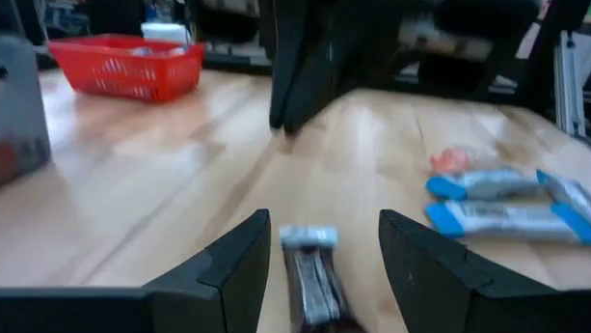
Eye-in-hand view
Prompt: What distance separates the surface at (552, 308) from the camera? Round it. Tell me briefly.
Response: Approximately 4 centimeters.

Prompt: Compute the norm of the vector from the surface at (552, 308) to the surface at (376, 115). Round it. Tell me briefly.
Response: Looks like 36 centimeters.

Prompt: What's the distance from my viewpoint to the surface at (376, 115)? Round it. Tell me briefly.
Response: It's 39 centimeters away.

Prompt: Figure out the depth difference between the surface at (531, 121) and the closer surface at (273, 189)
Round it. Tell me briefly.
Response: The surface at (531, 121) is 19 centimeters farther back.

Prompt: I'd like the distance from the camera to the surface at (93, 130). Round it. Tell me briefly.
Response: Close to 29 centimeters.

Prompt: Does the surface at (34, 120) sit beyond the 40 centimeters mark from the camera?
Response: No

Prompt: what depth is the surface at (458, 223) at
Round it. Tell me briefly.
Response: Depth: 19 centimeters.

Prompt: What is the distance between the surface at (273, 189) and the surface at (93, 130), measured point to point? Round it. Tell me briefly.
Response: My estimate is 19 centimeters.

